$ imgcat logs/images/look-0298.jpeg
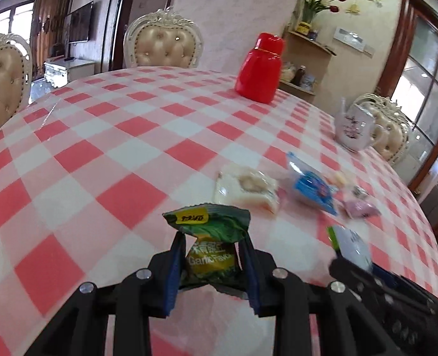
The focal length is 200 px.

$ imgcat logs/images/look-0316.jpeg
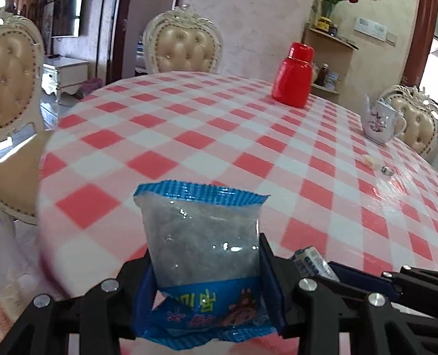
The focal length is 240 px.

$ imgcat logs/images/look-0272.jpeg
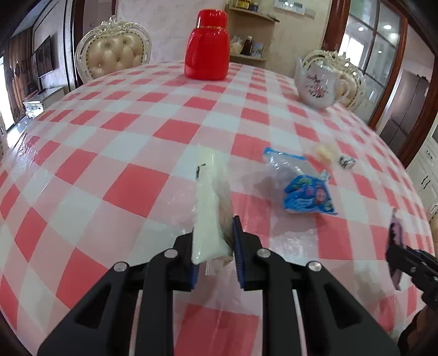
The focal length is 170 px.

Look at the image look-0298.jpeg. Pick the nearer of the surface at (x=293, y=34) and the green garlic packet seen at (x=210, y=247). the green garlic packet seen at (x=210, y=247)
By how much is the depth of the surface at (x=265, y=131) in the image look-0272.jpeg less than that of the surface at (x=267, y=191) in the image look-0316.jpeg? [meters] 0.058 m
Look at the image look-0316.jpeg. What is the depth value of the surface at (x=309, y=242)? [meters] about 0.257 m
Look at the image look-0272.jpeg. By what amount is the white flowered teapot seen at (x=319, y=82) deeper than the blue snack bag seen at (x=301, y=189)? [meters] about 0.228 m
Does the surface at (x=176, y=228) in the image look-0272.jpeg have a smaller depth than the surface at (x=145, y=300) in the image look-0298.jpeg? no
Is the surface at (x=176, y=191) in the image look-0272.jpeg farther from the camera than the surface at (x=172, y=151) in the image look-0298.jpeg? no
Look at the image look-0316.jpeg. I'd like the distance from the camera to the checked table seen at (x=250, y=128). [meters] about 0.516 m
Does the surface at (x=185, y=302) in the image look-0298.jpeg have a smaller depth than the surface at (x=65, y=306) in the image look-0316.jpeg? no
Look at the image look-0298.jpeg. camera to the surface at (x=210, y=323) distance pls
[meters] about 0.114 m
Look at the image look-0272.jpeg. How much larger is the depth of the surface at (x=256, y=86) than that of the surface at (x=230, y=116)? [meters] about 0.171 m
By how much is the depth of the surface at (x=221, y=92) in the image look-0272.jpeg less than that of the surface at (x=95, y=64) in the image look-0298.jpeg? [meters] 1.690 m
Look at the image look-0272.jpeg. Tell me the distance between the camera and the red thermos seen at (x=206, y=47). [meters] about 0.355 m
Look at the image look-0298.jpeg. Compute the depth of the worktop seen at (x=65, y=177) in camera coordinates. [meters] about 0.174 m
